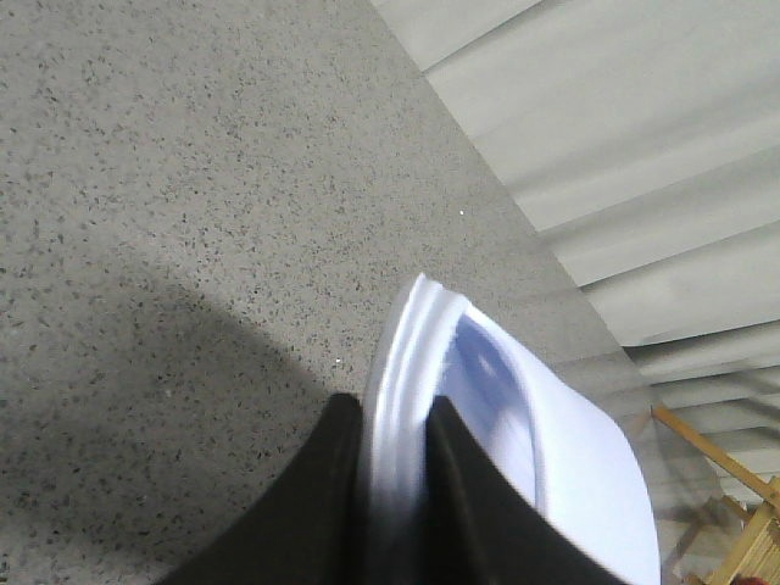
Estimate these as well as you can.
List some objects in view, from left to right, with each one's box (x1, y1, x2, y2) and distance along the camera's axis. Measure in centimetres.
- white curtain: [374, 0, 780, 474], 60.2 cm
- wooden rack: [652, 406, 780, 585], 80.8 cm

